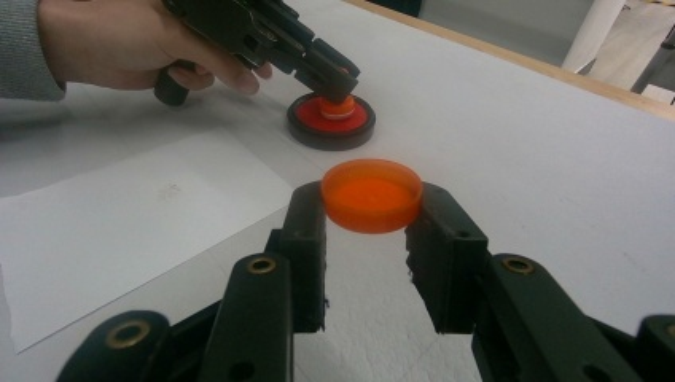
is the spot at column 67, row 148 behind the spot at column 503, row 258 depth-wise
True or false?
True
please estimate depth for the spot at column 209, row 234
No need to be exact.
19 centimeters
Please estimate how far the spot at column 274, row 131 lies from the spot at column 139, row 109. No need to be exact.
11 centimeters
Estimate how far from the lens the spot at column 139, row 109 is. No need to be exact.
28 centimeters
Estimate depth: the spot at column 628, row 307. No need to be exact.
17 centimeters
between the spot at column 274, row 131 and the spot at column 417, row 358 which is further from camera
The spot at column 274, row 131
I'd like to know the distance between the spot at column 67, row 148 and the spot at column 209, row 234. No need to be exact.
14 centimeters
